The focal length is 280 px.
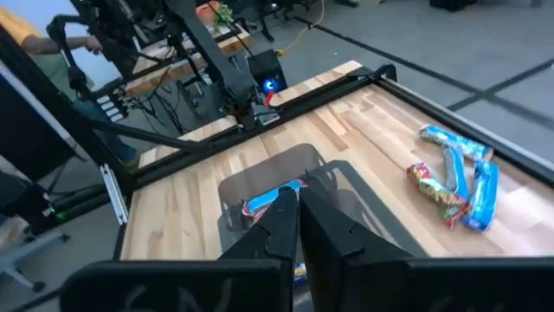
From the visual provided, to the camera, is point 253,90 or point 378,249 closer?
point 378,249

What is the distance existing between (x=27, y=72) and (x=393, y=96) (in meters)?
0.793

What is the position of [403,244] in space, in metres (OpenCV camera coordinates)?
(0.190, 0.134, 0.416)

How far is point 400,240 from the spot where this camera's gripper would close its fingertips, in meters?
0.377

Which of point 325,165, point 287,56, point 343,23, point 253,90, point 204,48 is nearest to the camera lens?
point 325,165

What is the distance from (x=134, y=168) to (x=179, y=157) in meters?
0.176

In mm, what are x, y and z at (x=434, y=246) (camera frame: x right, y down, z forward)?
(226, 132, 400)

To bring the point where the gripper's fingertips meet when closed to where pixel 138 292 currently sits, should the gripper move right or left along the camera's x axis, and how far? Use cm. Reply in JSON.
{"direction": "left", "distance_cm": 2.7}

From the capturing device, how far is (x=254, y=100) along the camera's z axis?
0.766 meters

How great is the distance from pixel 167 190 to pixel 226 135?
21.5cm

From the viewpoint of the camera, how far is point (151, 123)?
1821 millimetres

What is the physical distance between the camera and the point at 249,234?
69 mm

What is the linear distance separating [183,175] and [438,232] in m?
0.586

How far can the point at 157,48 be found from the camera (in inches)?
81.92

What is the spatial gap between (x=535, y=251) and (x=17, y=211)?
3.364ft

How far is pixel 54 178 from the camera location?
2.949 metres

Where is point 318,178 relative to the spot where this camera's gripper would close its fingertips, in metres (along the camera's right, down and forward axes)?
(0.076, 0.031, 0.460)

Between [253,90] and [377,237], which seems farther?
[253,90]

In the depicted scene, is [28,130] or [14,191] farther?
[28,130]

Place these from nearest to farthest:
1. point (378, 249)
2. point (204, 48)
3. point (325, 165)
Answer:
point (378, 249) → point (325, 165) → point (204, 48)

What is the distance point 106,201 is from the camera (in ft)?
2.485

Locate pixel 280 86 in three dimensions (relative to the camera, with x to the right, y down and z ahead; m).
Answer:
(0.039, -0.510, 2.132)

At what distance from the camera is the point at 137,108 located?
1756 mm

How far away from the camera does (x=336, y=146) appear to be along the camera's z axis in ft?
2.076

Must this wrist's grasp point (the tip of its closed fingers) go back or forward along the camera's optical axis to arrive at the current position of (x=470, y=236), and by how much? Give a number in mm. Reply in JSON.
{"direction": "forward", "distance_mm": 285}

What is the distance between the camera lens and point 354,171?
0.560 metres

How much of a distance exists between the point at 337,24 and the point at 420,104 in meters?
3.656
